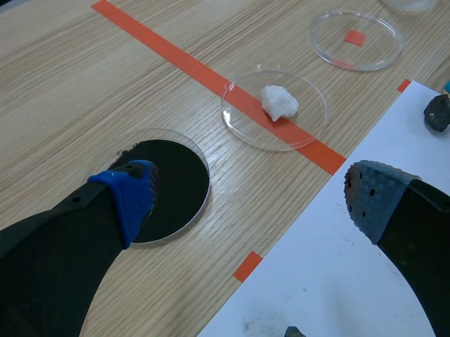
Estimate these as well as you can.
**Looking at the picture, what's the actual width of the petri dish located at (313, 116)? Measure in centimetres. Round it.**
9

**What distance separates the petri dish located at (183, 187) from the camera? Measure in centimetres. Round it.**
19

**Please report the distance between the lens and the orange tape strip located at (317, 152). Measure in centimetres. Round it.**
21

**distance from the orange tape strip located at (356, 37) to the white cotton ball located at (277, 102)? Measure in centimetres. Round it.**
14

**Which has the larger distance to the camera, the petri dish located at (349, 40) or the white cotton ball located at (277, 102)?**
petri dish

